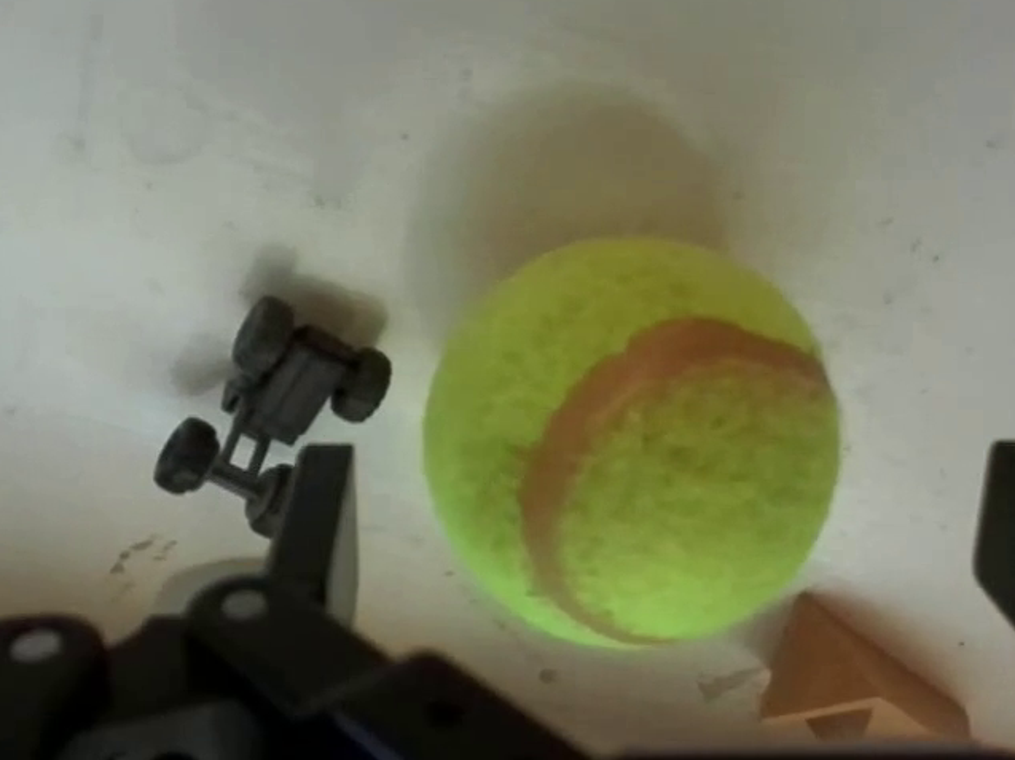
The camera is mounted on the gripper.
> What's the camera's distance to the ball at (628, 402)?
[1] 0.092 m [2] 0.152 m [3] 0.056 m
2
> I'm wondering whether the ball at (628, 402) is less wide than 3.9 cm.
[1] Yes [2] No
2
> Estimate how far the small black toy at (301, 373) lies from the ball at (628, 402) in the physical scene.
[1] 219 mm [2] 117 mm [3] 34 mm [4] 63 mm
4
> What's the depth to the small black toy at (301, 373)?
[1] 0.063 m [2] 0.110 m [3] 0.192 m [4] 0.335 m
3
